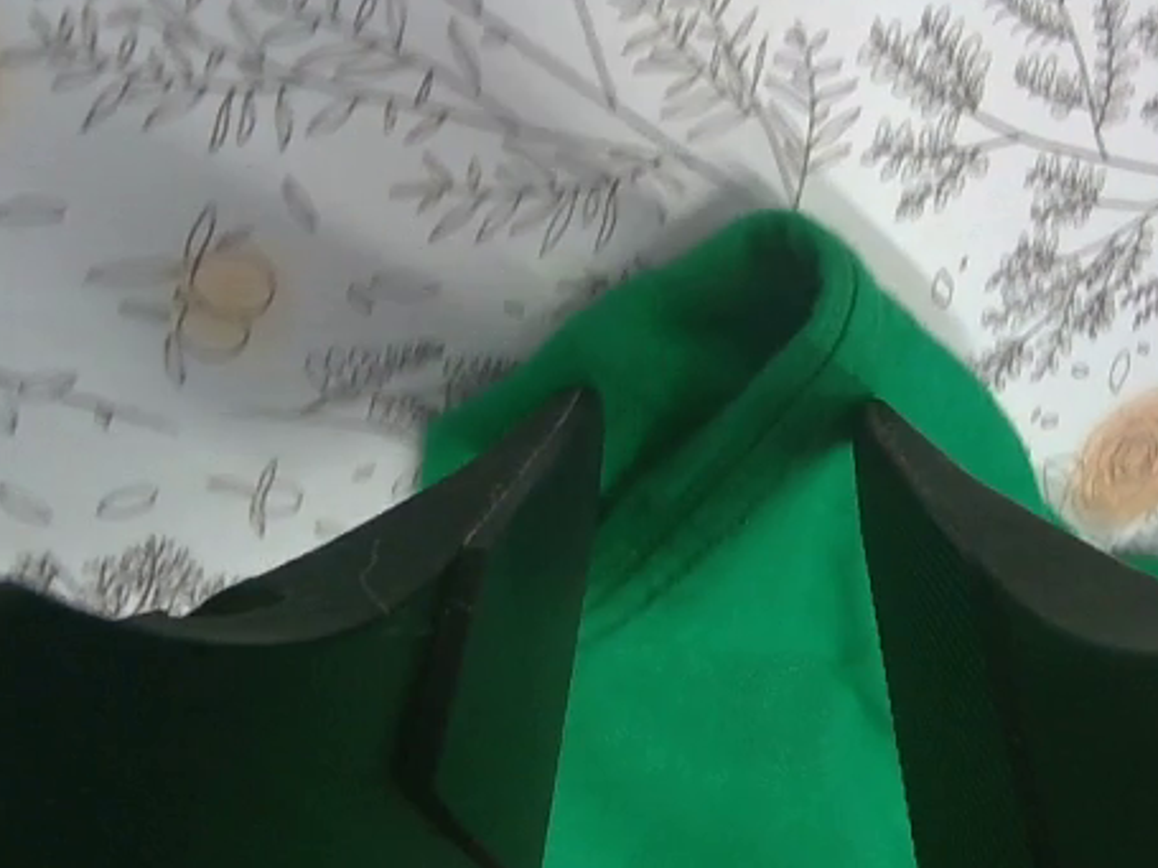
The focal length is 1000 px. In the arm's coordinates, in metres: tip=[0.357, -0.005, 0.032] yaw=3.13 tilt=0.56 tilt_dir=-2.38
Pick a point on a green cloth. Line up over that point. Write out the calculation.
Green cloth: at (729, 754)
Spot straight below the gripper: (719, 420)
Gap right in the image ≈ 0.004 m
Gap up in the image ≈ -0.083 m
Image right, in the arm's axes = (cos(yaw), sin(yaw)) = (cos(3.13), sin(3.13)) = (-1.000, 0.012)
Image up, in the arm's axes = (-sin(yaw), cos(yaw)) = (-0.012, -1.000)
Move = gap right × image right + gap up × image up = 0.004 × (-1.000, 0.012) + (-0.083) × (-0.012, -1.000) = (-0.003, 0.083) m
Goal = tip + move = (0.357, -0.005) + (-0.003, 0.083) = (0.354, 0.078) m
Distance to move = √((-0.003)² + 0.083²) = 0.083 m
Lined up before moving (within 0.02 m)? 0.083 ≥ 0.02, so no
